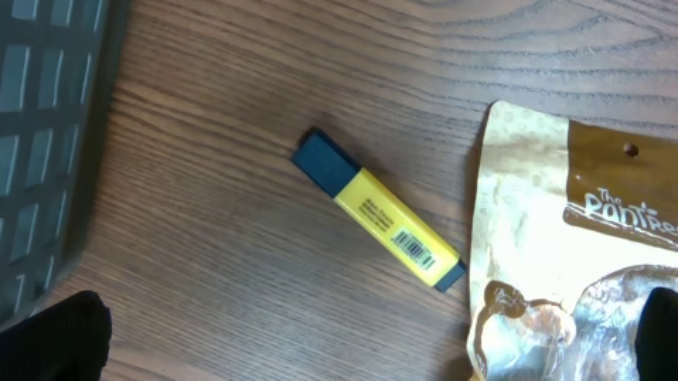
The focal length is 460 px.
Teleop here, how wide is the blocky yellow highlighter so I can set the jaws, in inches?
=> To fit around the blocky yellow highlighter, the fingers should spread 0.9 inches.
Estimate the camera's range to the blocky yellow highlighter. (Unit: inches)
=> The distance from the camera to the blocky yellow highlighter is 9.9 inches.
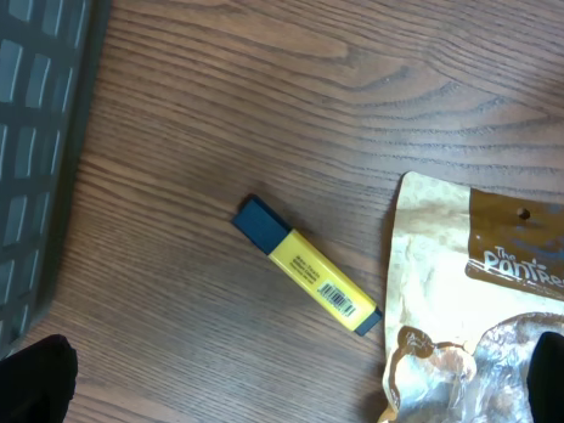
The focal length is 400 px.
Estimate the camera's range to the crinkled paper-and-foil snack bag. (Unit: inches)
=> The distance from the camera to the crinkled paper-and-foil snack bag is 8.8 inches.
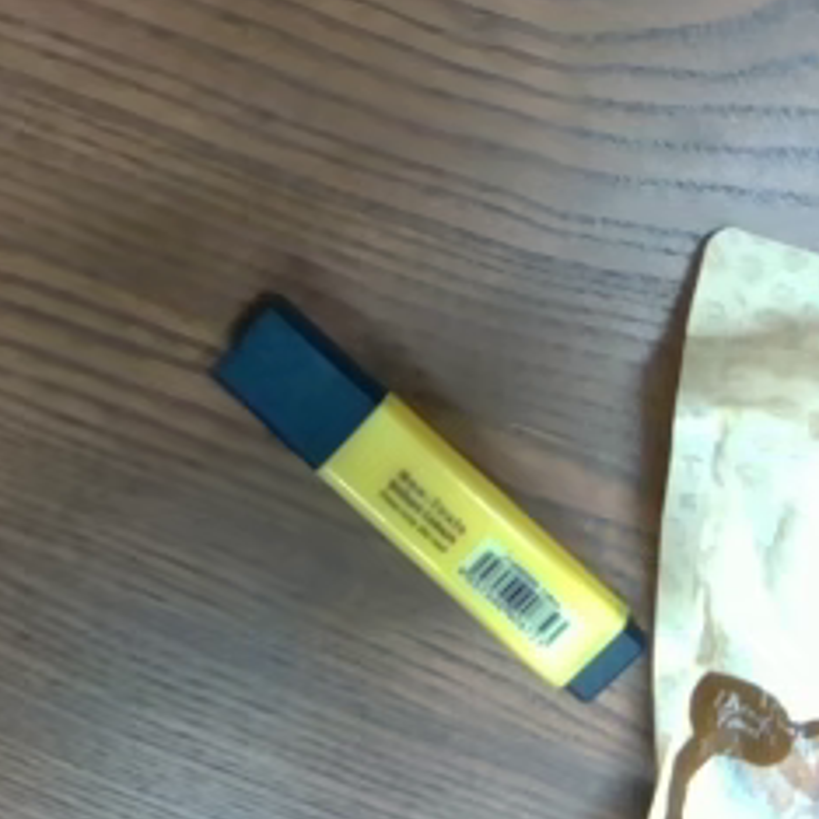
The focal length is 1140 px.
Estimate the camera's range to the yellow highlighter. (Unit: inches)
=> The distance from the camera to the yellow highlighter is 9.9 inches.
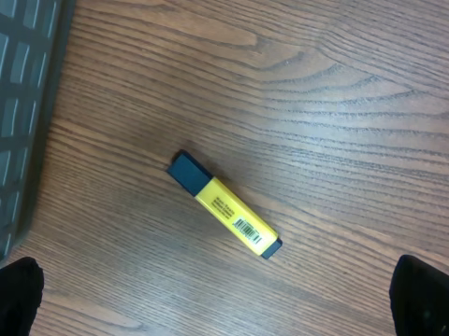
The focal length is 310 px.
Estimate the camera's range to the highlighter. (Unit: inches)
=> The distance from the camera to the highlighter is 10.0 inches.
